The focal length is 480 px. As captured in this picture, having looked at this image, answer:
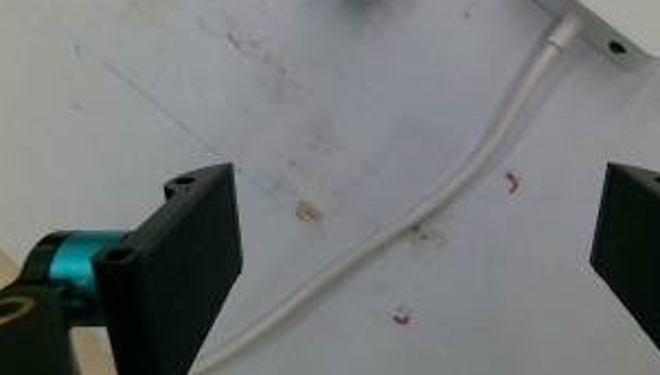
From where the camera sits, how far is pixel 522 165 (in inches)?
9.67

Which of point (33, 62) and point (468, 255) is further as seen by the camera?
point (33, 62)

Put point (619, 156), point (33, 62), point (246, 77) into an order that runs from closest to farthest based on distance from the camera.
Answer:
point (619, 156) → point (246, 77) → point (33, 62)

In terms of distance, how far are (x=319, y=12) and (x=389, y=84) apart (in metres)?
0.056

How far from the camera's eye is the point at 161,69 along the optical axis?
0.282 m

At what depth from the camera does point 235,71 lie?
0.274m

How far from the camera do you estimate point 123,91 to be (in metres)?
0.286

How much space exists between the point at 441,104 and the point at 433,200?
52mm

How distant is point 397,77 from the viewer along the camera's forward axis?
0.842 ft

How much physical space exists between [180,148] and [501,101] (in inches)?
7.11

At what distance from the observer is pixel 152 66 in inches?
11.13

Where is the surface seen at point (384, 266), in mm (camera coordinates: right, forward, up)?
(31, 261, -43)

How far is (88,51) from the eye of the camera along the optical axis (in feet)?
0.951

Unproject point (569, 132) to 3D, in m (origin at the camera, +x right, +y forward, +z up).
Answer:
(0.127, 0.241, 0.029)

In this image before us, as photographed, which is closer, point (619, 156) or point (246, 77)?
point (619, 156)

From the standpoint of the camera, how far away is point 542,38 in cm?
24.2

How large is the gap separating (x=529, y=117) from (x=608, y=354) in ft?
0.438
